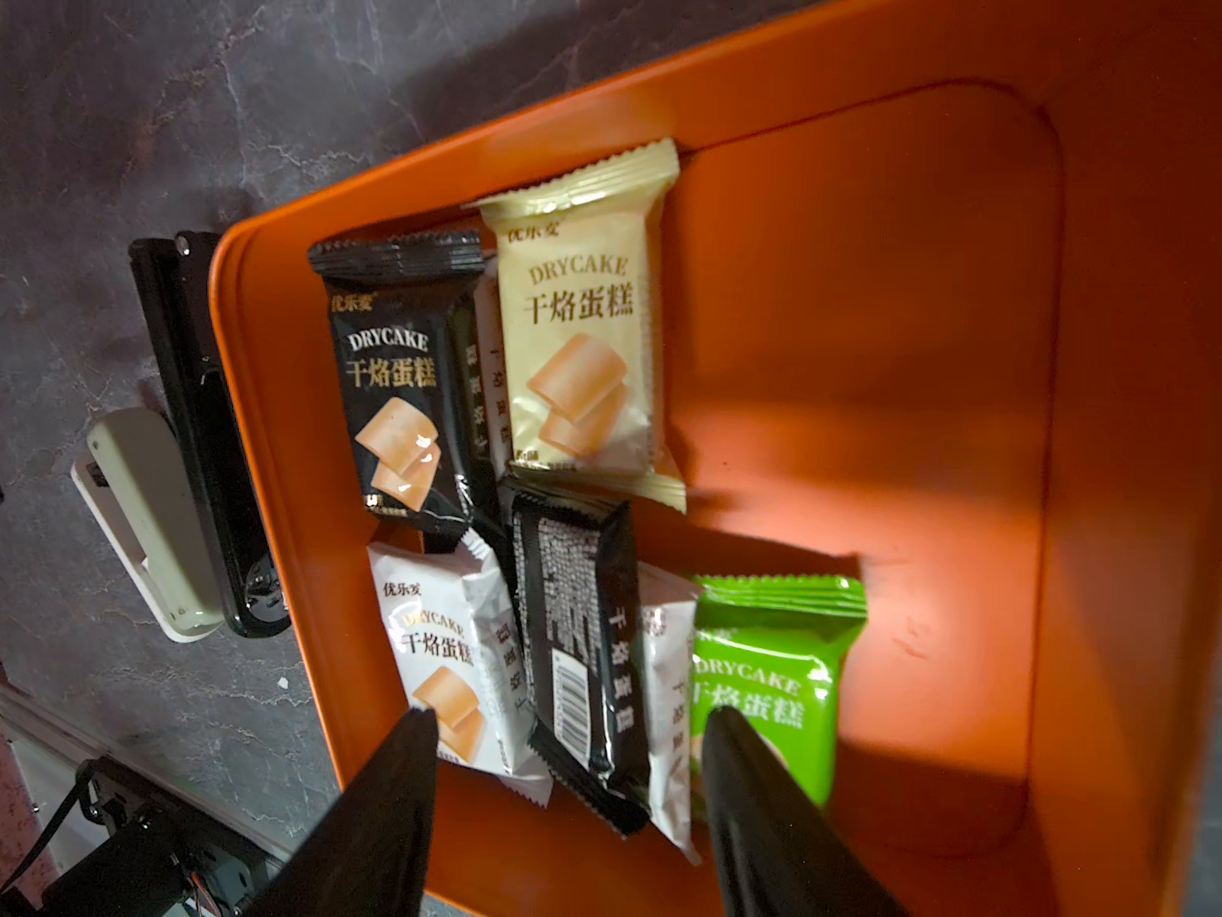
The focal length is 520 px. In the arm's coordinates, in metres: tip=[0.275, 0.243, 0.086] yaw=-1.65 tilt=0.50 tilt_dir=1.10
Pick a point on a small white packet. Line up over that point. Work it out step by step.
Small white packet: at (667, 594)
Where the gripper would land: (635, 627)
Gap right in the picture ≈ 0.005 m
Gap up in the picture ≈ 0.005 m
Picture right, in the arm's axes = (cos(yaw), sin(yaw)) = (cos(-1.65), sin(-1.65)) = (-0.079, -0.997)
Picture up, in the arm's axes = (-sin(yaw), cos(yaw)) = (0.997, -0.079)
Move = gap right · picture right + gap up · picture up = 0.005 · (-0.079, -0.997) + 0.005 · (0.997, -0.079) = (0.005, -0.005) m
Goal = tip + move = (0.275, 0.243) + (0.005, -0.005) = (0.280, 0.238) m
Length of the move = √(0.005² + (-0.005)²) = 0.007 m
Lined up before moving (within 0.02 m)? 0.007 < 0.02, so yes
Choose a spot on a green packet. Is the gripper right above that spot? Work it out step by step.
Green packet: at (779, 628)
Where the gripper would land: (635, 627)
Gap right in the picture ≈ 0.031 m
Gap up in the picture ≈ -0.003 m
Picture right, in the arm's axes = (cos(yaw), sin(yaw)) = (cos(-1.65), sin(-1.65)) = (-0.079, -0.997)
Picture up, in the arm's axes = (-sin(yaw), cos(yaw)) = (0.997, -0.079)
Move = gap right · picture right + gap up · picture up = 0.031 · (-0.079, -0.997) + (-0.003) · (0.997, -0.079) = (-0.005, -0.031) m
Goal = tip + move = (0.275, 0.243) + (-0.005, -0.031) = (0.270, 0.212) m
Length of the move = √((-0.005)² + (-0.031)²) = 0.031 m
Lined up (within 0.02 m)? 0.031 ≥ 0.02, so no
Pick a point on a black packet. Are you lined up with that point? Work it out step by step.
Black packet: at (570, 533)
Where the gripper would land: (635, 627)
Gap right in the picture ≈ -0.019 m
Gap up in the picture ≈ 0.020 m
Picture right, in the arm's axes = (cos(yaw), sin(yaw)) = (cos(-1.65), sin(-1.65)) = (-0.079, -0.997)
Picture up, in the arm's axes = (-sin(yaw), cos(yaw)) = (0.997, -0.079)
Move = gap right · picture right + gap up · picture up = -0.019 · (-0.079, -0.997) + 0.020 · (0.997, -0.079) = (0.021, 0.017) m
Goal = tip + move = (0.275, 0.243) + (0.021, 0.017) = (0.296, 0.260) m
Length of the move = √(0.021² + 0.017²) = 0.027 m
Lined up (within 0.02 m)? 0.027 ≥ 0.02, so no
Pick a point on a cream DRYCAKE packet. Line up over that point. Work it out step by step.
Cream DRYCAKE packet: at (575, 227)
Where the gripper would land: (635, 627)
Gap right in the picture ≈ -0.026 m
Gap up in the picture ≈ 0.089 m
Picture right, in the arm's axes = (cos(yaw), sin(yaw)) = (cos(-1.65), sin(-1.65)) = (-0.079, -0.997)
Picture up, in the arm's axes = (-sin(yaw), cos(yaw)) = (0.997, -0.079)
Move = gap right · picture right + gap up · picture up = -0.026 · (-0.079, -0.997) + 0.089 · (0.997, -0.079) = (0.091, 0.019) m
Goal = tip + move = (0.275, 0.243) + (0.091, 0.019) = (0.366, 0.262) m
Length of the move = √(0.091² + 0.019²) = 0.093 m
Lined up before moving (within 0.02 m)? 0.093 ≥ 0.02, so no
